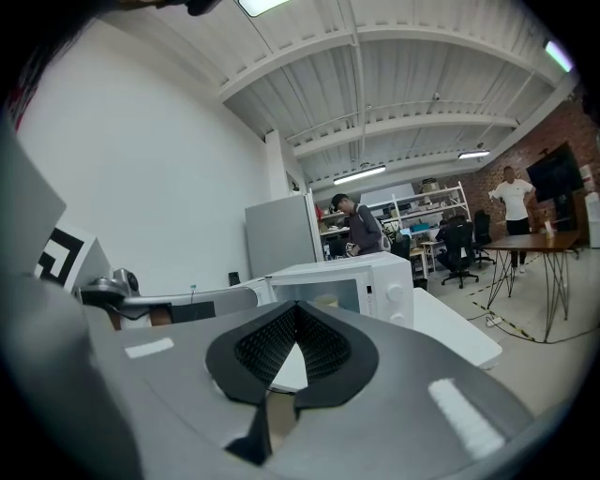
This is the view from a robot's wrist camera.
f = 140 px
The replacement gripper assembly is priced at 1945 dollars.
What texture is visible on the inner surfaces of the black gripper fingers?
The inner surfaces of the black fingers have a ridged, grid-like texture.
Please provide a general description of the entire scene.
The photo is a wide fisheye view over a grey gripper with black ridged fingers, with a white microwave just beyond it. Behind it is a large room containing shelves, office chairs and a wooden table. Several people are in the background, including one in a white shirt standing near the table.
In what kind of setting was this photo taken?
The photo was taken indoors, in a large workshop or office space with a high white ceiling.
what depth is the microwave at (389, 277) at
0.29 m.
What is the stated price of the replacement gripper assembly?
The stated price of the replacement gripper assembly is 1945 dollars.
